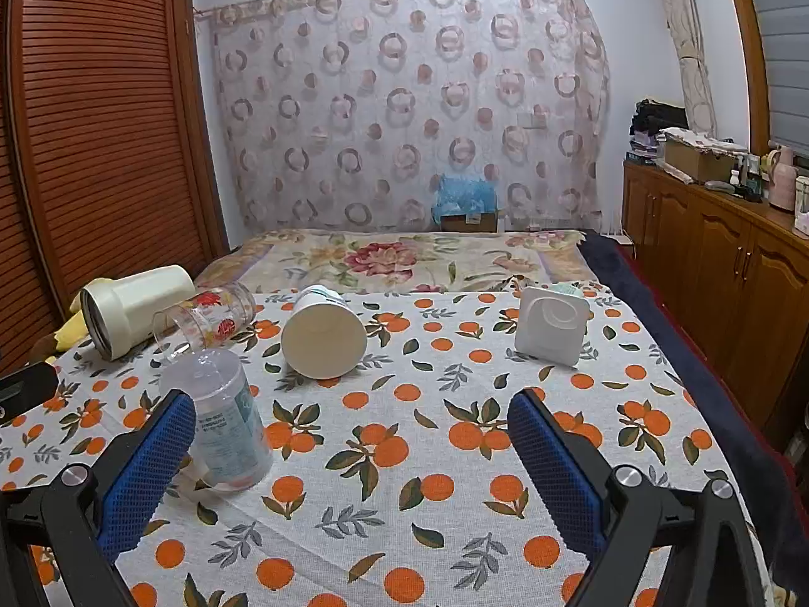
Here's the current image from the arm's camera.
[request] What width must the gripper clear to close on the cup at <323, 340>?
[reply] 6.9 cm
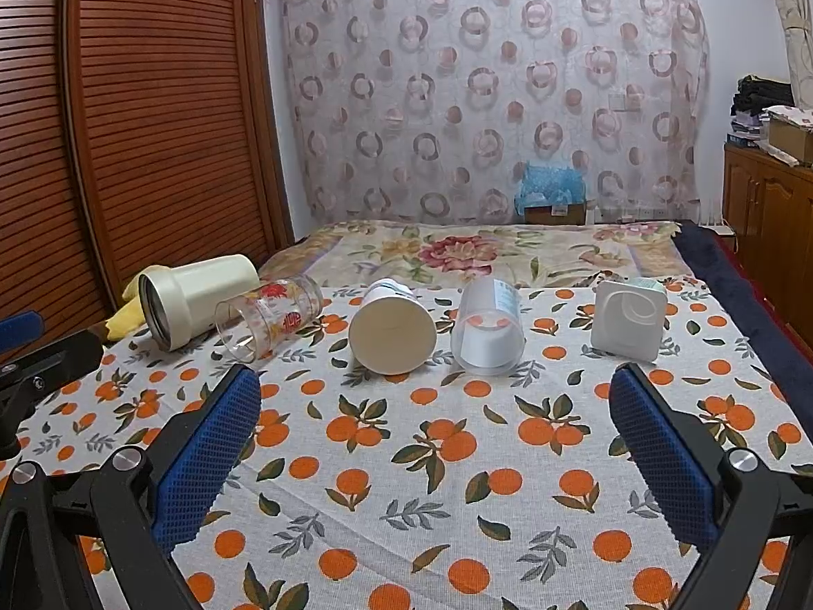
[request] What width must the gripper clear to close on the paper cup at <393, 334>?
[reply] 7.1 cm
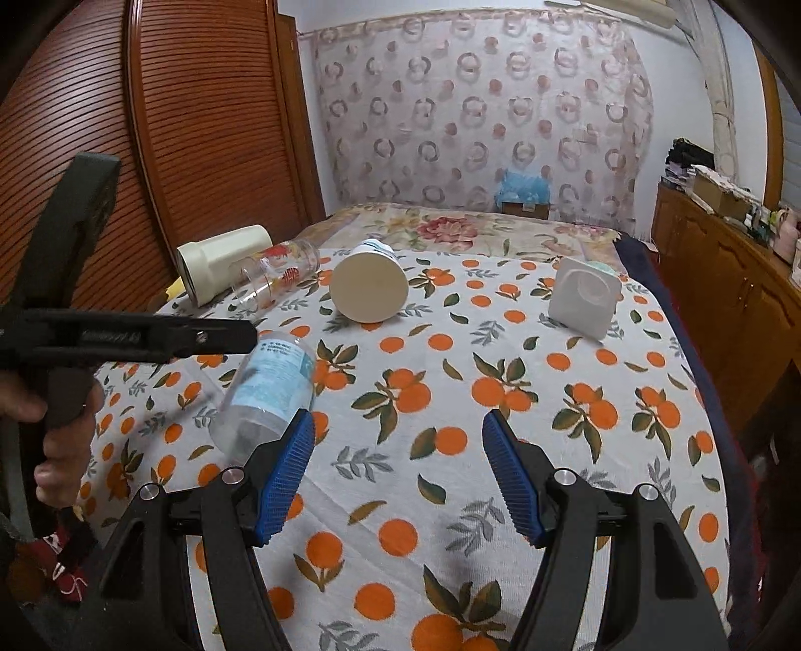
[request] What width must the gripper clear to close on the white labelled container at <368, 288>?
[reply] 7.1 cm
